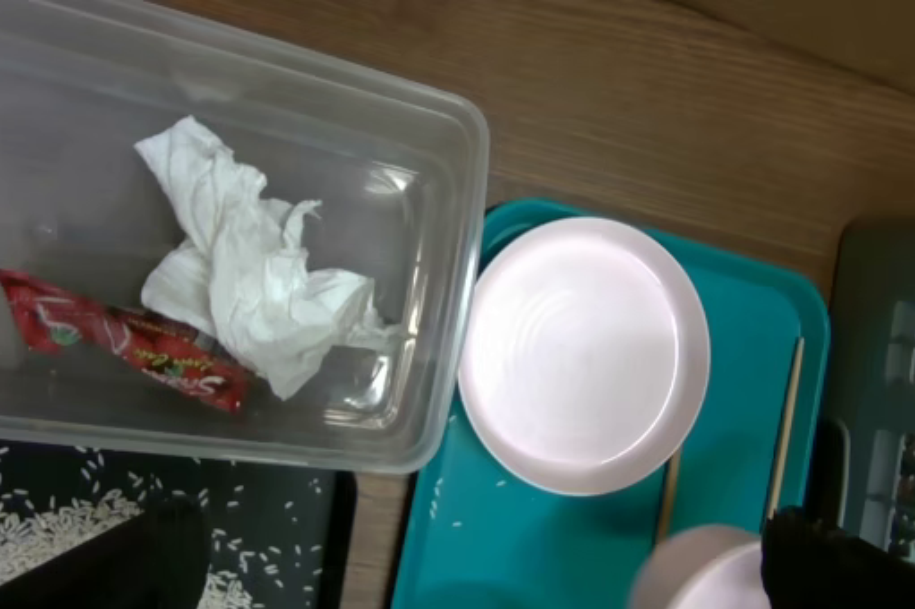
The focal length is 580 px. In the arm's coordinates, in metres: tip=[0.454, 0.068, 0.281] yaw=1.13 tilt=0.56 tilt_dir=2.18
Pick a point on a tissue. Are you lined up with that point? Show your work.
Tissue: at (233, 285)
Going straight down, the gripper lands at: (353, 388)
Gap right in the picture ≈ -0.066 m
Gap up in the picture ≈ 0.058 m
Picture right, in the arm's axes = (cos(yaw), sin(yaw)) = (cos(1.13), sin(1.13)) = (0.427, 0.904)
Picture up, in the arm's axes = (-sin(yaw), cos(yaw)) = (-0.904, 0.427)
Move = gap right × picture right + gap up × picture up = -0.066 × (0.427, 0.904) + 0.058 × (-0.904, 0.427) = (-0.081, -0.035) m
New position = tip + move = (0.454, 0.068) + (-0.081, -0.035) = (0.373, 0.033) m
Length of the move = √((-0.081)² + (-0.035)²) = 0.088 m
Lined up (within 0.02 m)? 0.088 ≥ 0.02, so no
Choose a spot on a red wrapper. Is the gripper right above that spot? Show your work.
Red wrapper: at (59, 319)
Going straight down, the gripper lands at: (353, 388)
Gap right in the picture ≈ -0.153 m
Gap up in the picture ≈ 0.040 m
Picture right, in the arm's axes = (cos(yaw), sin(yaw)) = (cos(1.13), sin(1.13)) = (0.427, 0.904)
Picture up, in the arm's axes = (-sin(yaw), cos(yaw)) = (-0.904, 0.427)
Move = gap right × picture right + gap up × picture up = -0.153 × (0.427, 0.904) + 0.040 × (-0.904, 0.427) = (-0.101, -0.121) m
New position = tip + move = (0.454, 0.068) + (-0.101, -0.121) = (0.353, -0.053) m
Length of the move = √((-0.101)² + (-0.121)²) = 0.158 m
Lined up (within 0.02 m)? 0.158 ≥ 0.02, so no
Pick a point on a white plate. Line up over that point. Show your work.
White plate: at (584, 368)
Going straight down, the gripper lands at: (353, 388)
Gap right in the picture ≈ 0.157 m
Gap up in the picture ≈ 0.012 m
Picture right, in the arm's axes = (cos(yaw), sin(yaw)) = (cos(1.13), sin(1.13)) = (0.427, 0.904)
Picture up, in the arm's axes = (-sin(yaw), cos(yaw)) = (-0.904, 0.427)
Move = gap right × picture right + gap up × picture up = 0.157 × (0.427, 0.904) + 0.012 × (-0.904, 0.427) = (0.056, 0.147) m
New position = tip + move = (0.454, 0.068) + (0.056, 0.147) = (0.510, 0.215) m
Length of the move = √(0.056² + 0.147²) = 0.157 m
Lined up before the move (within 0.02 m)? 0.157 ≥ 0.02, so no
